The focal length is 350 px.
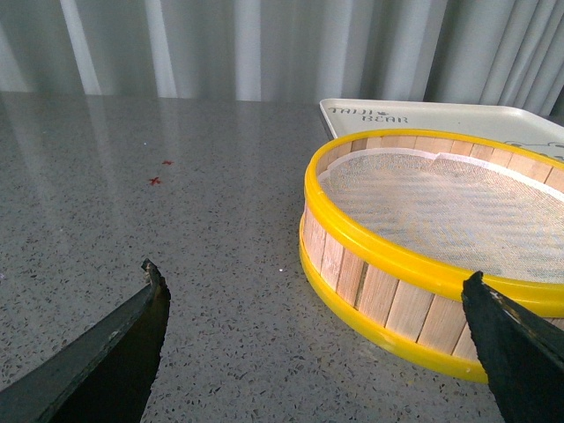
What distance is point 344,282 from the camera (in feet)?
0.685

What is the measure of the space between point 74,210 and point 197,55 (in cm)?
43.4

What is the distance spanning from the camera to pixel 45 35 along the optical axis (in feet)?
2.048

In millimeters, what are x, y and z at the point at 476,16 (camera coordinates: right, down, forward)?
(330, -341, 591)

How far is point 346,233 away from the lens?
0.194m

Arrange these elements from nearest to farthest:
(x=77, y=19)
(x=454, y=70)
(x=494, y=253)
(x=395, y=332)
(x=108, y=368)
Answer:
(x=108, y=368), (x=395, y=332), (x=494, y=253), (x=77, y=19), (x=454, y=70)

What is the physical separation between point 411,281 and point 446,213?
13.3 cm

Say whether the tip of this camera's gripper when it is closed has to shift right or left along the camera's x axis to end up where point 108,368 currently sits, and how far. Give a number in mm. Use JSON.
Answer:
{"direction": "left", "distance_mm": 44}

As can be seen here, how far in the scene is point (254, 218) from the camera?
1.036 ft

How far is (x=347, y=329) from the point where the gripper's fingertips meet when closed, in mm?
126

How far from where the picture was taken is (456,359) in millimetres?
182

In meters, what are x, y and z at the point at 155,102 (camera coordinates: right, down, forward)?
(-0.228, -0.207, 0.633)

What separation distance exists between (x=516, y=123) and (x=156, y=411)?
70.3cm

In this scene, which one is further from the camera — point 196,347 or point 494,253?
point 494,253

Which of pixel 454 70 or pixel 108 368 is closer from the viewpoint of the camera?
pixel 108 368

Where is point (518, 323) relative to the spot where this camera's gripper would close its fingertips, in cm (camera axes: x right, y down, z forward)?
(4.5, 0.3, -2.3)

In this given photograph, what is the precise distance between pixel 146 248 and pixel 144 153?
0.648 feet

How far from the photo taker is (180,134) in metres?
0.494

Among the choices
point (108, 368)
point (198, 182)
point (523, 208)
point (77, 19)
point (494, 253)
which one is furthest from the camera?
point (77, 19)

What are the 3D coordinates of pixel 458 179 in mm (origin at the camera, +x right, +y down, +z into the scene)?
(169, -36, 334)

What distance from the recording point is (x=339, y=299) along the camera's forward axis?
0.216 metres

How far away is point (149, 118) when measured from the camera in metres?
0.552

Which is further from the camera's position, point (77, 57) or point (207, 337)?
point (77, 57)

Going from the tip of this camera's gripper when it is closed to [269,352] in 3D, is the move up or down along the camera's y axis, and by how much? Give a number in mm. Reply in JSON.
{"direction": "down", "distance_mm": 55}

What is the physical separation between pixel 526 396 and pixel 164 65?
0.686 metres

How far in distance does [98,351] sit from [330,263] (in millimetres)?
161

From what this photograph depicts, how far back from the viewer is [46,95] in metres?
0.645
